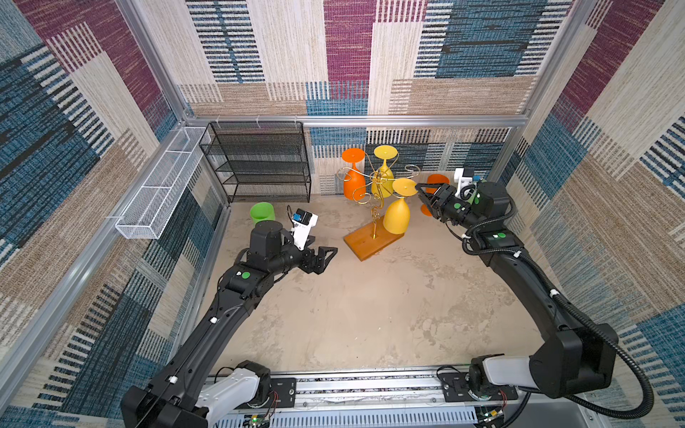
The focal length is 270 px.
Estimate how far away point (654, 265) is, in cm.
58.9
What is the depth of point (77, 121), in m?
0.58
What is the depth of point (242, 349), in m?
0.82
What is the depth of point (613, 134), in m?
0.67
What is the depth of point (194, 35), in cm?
76.6
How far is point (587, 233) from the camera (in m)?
0.75
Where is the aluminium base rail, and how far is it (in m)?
(402, 400), 0.739 m
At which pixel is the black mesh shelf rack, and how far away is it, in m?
(255, 162), 1.130 m
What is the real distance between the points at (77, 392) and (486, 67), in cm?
135.3
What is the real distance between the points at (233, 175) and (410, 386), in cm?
99.9
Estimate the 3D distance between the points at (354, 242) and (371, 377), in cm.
46.3
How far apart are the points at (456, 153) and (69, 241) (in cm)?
121.9
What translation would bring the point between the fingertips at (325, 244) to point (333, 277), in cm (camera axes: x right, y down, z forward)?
1.3, 14.0, 24.2
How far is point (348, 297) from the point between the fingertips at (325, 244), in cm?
28.9
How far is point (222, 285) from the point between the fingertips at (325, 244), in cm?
29.5
